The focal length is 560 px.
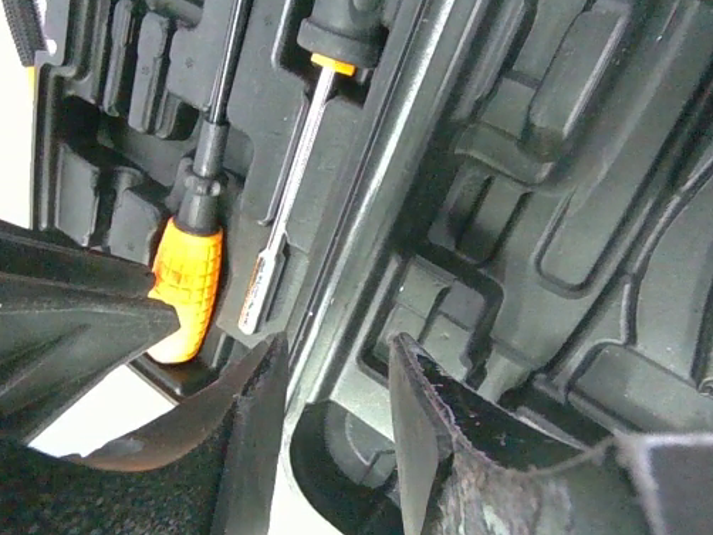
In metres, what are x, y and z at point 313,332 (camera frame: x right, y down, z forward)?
(-0.014, 0.021, 0.181)

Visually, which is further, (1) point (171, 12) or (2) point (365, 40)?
(1) point (171, 12)

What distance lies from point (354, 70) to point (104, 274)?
111 mm

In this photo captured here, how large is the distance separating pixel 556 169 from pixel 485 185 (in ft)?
0.06

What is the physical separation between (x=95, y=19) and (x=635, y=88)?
0.593ft

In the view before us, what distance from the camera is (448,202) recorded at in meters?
0.16

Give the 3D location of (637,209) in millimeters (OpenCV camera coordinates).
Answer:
(69, -14, 139)

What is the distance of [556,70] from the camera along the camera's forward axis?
0.13 meters

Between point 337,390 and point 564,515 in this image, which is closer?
point 564,515

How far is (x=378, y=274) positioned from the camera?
0.565 ft

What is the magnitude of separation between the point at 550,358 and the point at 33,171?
0.21 meters

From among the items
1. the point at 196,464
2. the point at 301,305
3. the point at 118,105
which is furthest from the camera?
the point at 118,105

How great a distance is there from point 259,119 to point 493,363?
106 mm

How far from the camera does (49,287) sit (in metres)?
0.16

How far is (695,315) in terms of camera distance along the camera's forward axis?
0.448ft

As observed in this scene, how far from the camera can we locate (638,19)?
0.400ft

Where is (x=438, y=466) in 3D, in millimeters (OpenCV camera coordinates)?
(10, 26, 71)

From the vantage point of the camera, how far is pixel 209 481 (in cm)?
6.4

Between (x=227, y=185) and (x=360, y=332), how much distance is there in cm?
7.3

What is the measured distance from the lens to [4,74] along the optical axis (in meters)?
0.28

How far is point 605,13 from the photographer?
124 millimetres

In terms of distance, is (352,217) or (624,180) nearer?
(624,180)

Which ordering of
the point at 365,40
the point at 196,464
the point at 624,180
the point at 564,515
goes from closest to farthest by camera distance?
the point at 564,515 → the point at 196,464 → the point at 624,180 → the point at 365,40
